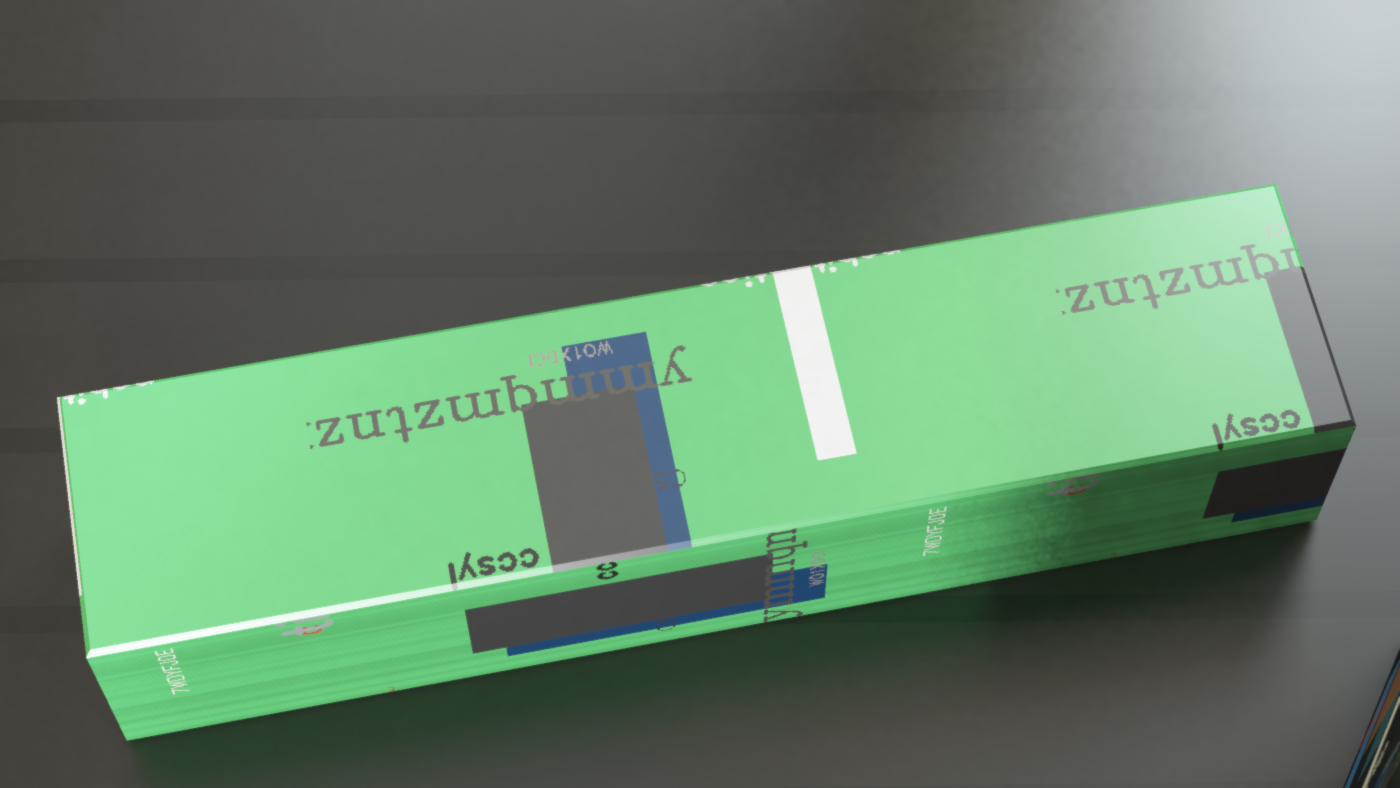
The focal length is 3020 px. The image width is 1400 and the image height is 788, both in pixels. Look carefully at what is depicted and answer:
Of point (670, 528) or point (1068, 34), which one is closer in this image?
point (670, 528)

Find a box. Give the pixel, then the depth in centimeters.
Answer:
(697, 460), 46.3 centimeters

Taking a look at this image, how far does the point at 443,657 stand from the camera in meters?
0.476

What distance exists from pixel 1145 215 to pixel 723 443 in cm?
7.9

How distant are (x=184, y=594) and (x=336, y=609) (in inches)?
0.90

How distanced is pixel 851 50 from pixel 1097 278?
0.084m

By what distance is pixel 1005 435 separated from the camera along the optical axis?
1.524ft

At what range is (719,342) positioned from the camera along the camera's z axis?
472mm

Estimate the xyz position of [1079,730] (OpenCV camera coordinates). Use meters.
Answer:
(0.060, 0.054, 0.481)

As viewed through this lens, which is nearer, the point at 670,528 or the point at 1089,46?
the point at 670,528

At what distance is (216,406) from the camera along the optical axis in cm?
46.7

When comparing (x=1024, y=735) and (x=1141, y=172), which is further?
(x=1141, y=172)

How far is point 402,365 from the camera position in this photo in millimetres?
471

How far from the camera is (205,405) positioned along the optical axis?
1.534ft

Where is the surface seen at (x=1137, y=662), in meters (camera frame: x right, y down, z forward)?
(0.070, 0.043, 0.486)

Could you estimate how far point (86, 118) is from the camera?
21.04 inches

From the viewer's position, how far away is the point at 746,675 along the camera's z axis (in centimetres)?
48.6

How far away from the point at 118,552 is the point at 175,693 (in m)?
0.026
